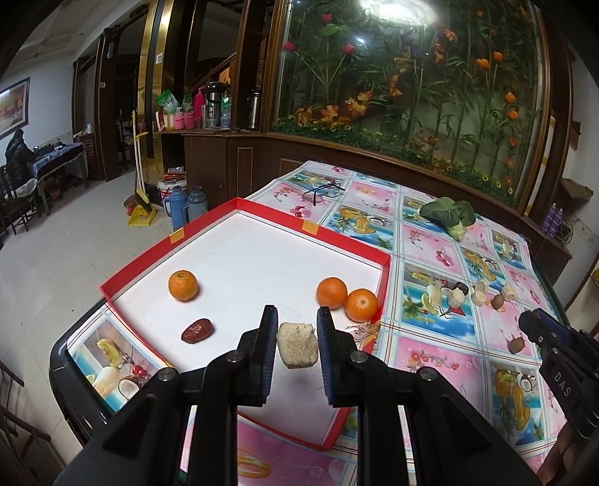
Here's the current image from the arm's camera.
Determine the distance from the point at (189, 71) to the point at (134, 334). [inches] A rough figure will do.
89 in
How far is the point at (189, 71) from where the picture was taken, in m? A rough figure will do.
1.43 m
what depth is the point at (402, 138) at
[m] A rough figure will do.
1.15 m
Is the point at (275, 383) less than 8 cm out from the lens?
no
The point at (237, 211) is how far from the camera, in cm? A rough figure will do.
38 cm
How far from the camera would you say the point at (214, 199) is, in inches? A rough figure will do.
62 in
